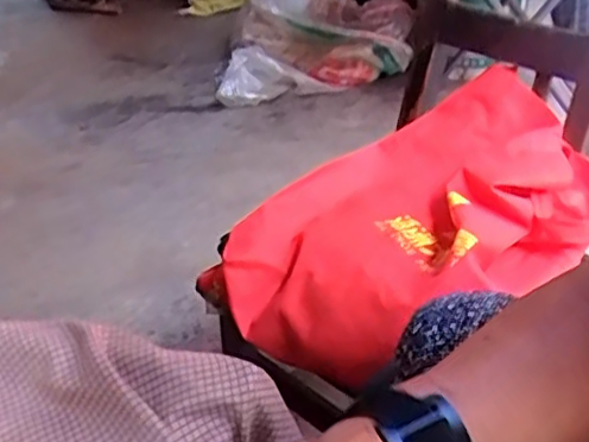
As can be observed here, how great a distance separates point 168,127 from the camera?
150.2cm

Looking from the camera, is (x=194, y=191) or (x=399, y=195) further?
(x=194, y=191)

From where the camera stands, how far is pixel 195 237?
47.30 inches

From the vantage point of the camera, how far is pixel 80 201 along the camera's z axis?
4.388ft

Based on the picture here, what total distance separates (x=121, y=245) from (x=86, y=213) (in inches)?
6.10

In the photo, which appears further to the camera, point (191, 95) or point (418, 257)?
point (191, 95)

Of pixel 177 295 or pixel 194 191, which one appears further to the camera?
pixel 194 191

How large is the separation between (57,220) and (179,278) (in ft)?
1.050

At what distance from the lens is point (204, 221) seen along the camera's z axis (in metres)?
1.223

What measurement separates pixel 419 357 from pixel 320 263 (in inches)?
7.90

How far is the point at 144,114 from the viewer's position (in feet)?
5.033

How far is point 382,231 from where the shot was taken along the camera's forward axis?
625mm

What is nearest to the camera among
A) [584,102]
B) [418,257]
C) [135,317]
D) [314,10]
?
[418,257]

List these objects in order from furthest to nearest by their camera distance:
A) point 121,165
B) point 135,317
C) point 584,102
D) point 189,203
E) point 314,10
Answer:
point 314,10, point 121,165, point 189,203, point 135,317, point 584,102

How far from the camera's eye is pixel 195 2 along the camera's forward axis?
187.6 centimetres

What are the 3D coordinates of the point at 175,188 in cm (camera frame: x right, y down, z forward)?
(-22.2, -6.1, 131.0)

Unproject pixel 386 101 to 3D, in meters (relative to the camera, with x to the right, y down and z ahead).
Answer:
(0.205, -0.265, 1.568)

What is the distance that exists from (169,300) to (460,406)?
2.744 feet

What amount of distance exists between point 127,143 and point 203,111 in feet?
0.627

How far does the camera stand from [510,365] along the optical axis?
317 millimetres

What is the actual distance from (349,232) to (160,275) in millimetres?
573

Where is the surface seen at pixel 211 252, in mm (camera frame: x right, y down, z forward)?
(-137, 52, 1169)

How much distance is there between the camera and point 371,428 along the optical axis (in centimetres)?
28.3
